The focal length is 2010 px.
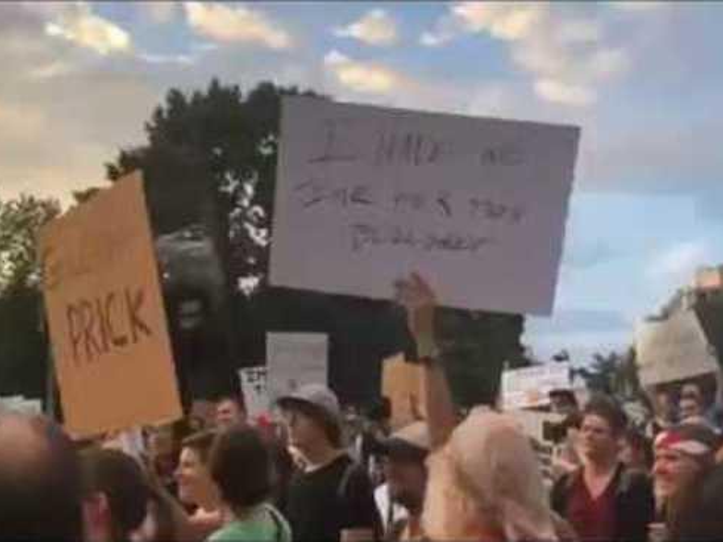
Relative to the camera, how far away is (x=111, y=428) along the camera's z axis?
6880 millimetres

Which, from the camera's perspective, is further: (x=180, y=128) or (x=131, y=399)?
(x=180, y=128)

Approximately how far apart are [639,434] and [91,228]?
133 inches

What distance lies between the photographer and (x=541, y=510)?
4.29 m

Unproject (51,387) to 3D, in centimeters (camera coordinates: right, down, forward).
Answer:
(-151, 57, 979)

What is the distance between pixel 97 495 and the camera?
4459mm

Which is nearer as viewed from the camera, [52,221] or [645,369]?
[52,221]

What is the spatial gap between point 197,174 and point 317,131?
1969 inches

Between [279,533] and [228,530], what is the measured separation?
18cm

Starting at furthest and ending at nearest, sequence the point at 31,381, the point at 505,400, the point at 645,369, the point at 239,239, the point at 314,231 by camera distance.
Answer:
the point at 239,239 > the point at 31,381 > the point at 505,400 > the point at 645,369 > the point at 314,231

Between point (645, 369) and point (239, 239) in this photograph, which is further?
point (239, 239)

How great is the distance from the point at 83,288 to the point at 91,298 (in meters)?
0.13

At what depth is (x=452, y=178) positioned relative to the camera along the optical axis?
7138mm

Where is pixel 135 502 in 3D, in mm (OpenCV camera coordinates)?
(-555, 569, 4940)

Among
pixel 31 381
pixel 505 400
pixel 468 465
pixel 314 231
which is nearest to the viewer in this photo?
pixel 468 465

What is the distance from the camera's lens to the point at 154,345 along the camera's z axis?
21.9 ft

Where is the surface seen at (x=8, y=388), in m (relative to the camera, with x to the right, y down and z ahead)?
(-7.40, 2.47, 42.13)

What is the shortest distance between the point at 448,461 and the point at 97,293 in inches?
117

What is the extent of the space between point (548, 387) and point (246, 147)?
1668 inches

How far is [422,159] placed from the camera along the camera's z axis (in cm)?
715

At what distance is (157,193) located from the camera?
50173mm

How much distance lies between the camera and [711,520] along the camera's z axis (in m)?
3.46

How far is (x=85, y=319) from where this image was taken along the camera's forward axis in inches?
282
